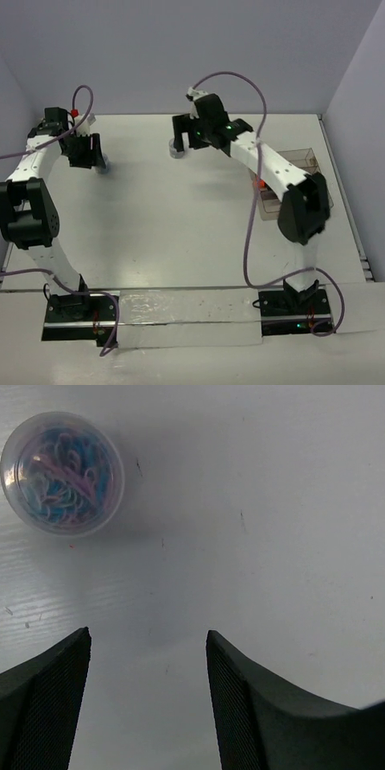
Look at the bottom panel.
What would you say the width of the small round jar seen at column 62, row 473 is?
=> 6.0 centimeters
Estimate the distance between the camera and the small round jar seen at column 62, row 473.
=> 16.9 centimeters
